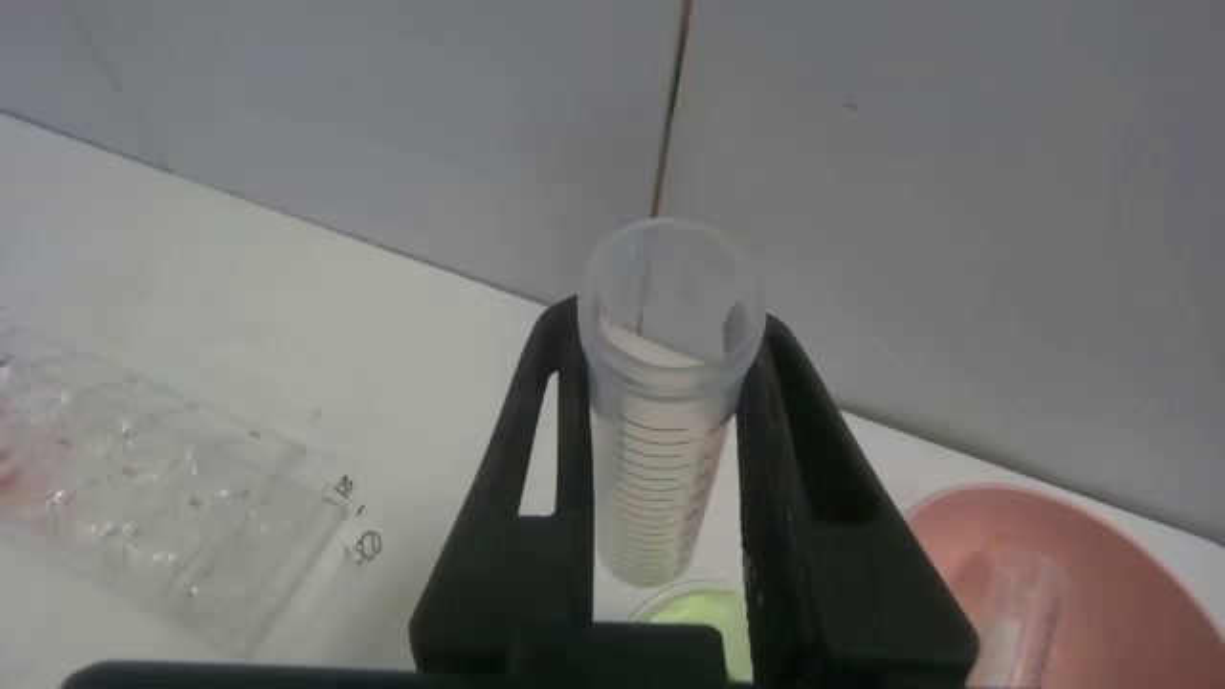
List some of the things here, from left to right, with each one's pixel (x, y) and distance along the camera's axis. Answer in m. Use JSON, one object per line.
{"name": "clear plastic tray", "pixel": [205, 517], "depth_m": 0.322}
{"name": "pink bowl", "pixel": [1126, 622], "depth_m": 0.283}

